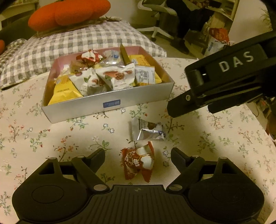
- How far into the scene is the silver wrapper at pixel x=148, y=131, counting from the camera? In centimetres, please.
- Around 19.7 cm
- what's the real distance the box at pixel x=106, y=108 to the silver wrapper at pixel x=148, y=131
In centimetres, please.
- Around 8.9 cm
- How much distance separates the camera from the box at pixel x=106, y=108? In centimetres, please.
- Around 23.0 cm
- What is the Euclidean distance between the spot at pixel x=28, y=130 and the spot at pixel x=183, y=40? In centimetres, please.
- Around 167.8 cm
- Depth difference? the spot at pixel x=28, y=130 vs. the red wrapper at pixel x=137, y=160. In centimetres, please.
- Around 2.9 cm
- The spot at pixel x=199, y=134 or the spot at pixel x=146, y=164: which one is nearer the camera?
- The spot at pixel x=146, y=164
